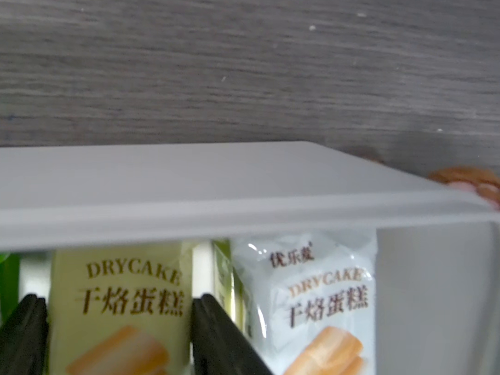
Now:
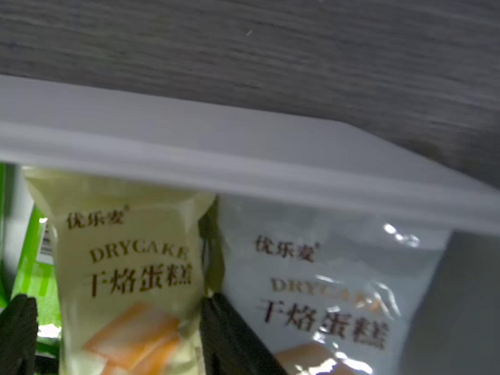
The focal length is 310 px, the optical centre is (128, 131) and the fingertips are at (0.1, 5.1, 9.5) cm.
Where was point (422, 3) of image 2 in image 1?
[344, 41]
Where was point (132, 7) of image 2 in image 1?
[123, 68]
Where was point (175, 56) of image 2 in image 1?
[165, 106]
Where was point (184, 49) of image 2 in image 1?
[172, 99]
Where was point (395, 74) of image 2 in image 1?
[336, 97]
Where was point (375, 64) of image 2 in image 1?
[320, 91]
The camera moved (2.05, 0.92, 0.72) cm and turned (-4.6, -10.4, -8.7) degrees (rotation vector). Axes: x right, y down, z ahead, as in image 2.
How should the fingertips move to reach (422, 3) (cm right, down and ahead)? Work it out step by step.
In image 1: (344, 41)
Lens distortion: small
Corrected for the turn = (344, 41) rotated by (4.6, 10.4, 8.7) degrees = (465, 41)
Shift in x = 465 - 422 = 43 px
Pixels from centre = 465 - 128 = 337 px
Depth = (focal length · move right - pixels from centre · move ahead) / shift = (310 · 2.05 - 337 · 0.72) / 43 = (635.5 - 242.64) / 43 = 392.86 / 43 = 9.1 cm
Right of the camera ≈ 8.7 cm
Down from the camera ≈ -3.5 cm
From the fingertips = (right, down, depth) - fingertips = (8.7, -3.5, 9.1) - (0.1, 5.1, 9.5) = (8.6, -8.6, -0.4) cm
Between the fingers? no
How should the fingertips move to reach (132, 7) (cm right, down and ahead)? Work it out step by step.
In image 1: (123, 68)
Lens distortion: small
Corrected for the turn = (123, 68) rotated by (4.6, 10.4, 8.7) degrees = (192, 45)
Shift in x = 192 - 132 = 60 px
Pixels from centre = 192 - 128 = 64 px
Depth = (focal length · move right - pixels from centre · move ahead) / shift = (310 · 2.05 - 64 · 0.72) / 60 = (635.5 - 46.08) / 60 = 589.42 / 60 = 9.8 cm
Right of the camera ≈ 0.1 cm
Down from the camera ≈ -3.7 cm
From the fingertips = (right, down, depth) - fingertips = (0.1, -3.7, 9.8) - (0.1, 5.1, 9.5) = (0.0, -8.8, 0.3) cm
Between the fingers? no
